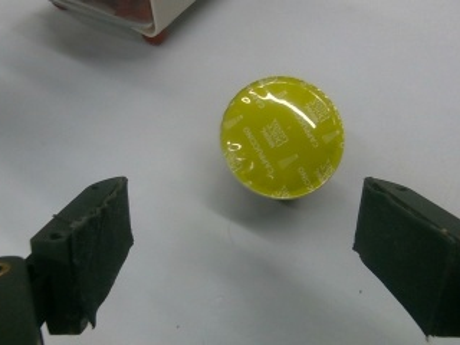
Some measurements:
To grasp the yellow foil-topped capsule at x=281, y=125, the gripper must open about 5.2 centimeters.
Relative to the camera, the yellow foil-topped capsule at x=281, y=125 sits at a depth of 13.1 centimeters.
